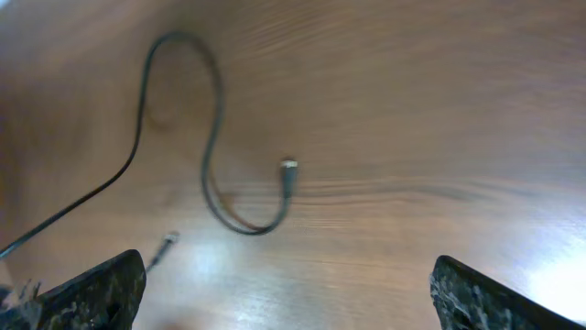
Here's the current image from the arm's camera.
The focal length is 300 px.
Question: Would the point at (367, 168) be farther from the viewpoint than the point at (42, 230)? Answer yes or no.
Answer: no

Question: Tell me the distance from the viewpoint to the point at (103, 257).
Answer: ~60 centimeters

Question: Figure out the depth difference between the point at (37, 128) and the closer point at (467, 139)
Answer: ~35 centimeters

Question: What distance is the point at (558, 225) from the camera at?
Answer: ~24 centimeters

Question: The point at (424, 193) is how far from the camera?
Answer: ~28 centimeters

